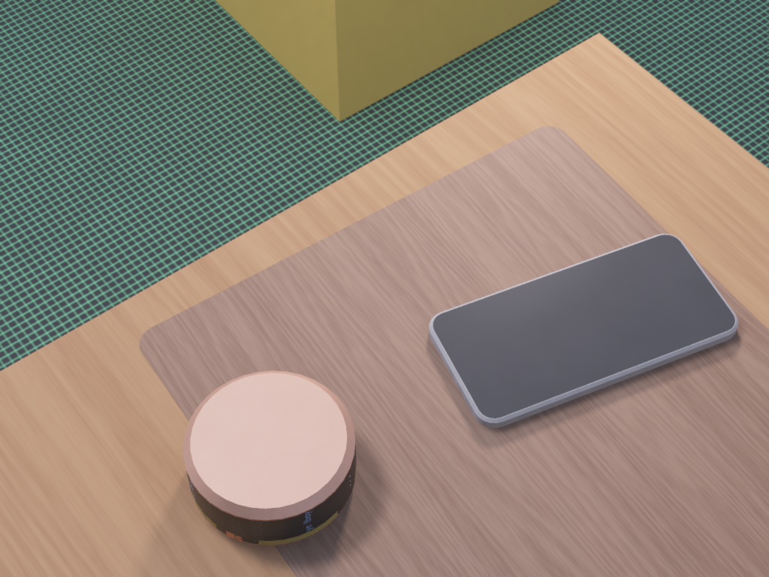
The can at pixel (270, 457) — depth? 67.0 centimetres
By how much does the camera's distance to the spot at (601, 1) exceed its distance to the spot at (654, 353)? 148.8 centimetres
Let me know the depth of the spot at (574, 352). 73.9 centimetres
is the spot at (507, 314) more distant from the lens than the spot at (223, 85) No
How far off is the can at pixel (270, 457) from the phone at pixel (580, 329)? 19.0 centimetres
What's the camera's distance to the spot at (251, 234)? 80.0 centimetres
